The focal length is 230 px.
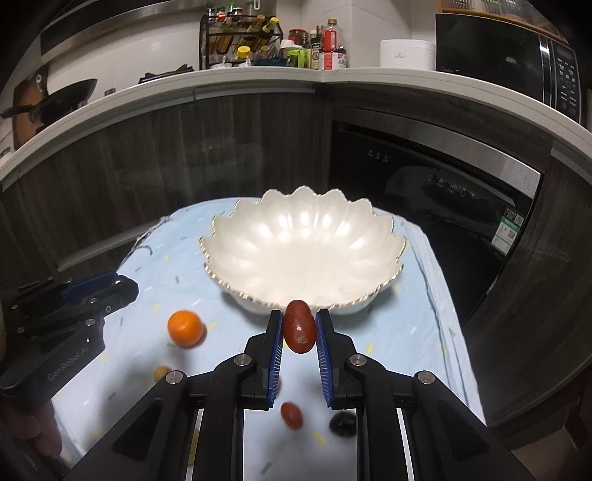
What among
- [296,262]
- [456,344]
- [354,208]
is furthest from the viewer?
[354,208]

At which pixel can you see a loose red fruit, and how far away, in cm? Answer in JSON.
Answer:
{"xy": [291, 415], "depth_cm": 17.1}

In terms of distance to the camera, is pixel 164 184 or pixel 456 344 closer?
pixel 456 344

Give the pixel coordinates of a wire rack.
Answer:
(241, 40)

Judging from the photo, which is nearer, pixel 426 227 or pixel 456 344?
pixel 456 344

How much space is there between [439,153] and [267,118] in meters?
0.460

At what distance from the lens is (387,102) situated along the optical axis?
425 mm

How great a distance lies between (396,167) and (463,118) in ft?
0.716

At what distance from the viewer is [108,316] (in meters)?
0.252

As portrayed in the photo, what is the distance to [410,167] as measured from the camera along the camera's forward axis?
1.488 feet

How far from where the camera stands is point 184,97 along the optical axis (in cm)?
41.5

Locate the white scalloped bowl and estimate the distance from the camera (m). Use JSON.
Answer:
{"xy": [303, 252], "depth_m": 0.375}

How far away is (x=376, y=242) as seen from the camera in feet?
1.133

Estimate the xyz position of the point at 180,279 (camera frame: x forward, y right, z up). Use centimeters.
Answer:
(32.5, -18.7, -3.9)

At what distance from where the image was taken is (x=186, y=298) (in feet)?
0.975

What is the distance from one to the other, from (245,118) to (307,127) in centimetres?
20.7

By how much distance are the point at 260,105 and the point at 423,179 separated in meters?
0.467

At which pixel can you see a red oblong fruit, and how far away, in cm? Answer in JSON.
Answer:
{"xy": [299, 331], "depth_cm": 10.5}

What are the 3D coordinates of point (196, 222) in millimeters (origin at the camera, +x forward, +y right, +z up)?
(459, -223, 71)

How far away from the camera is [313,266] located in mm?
346

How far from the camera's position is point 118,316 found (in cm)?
25.4
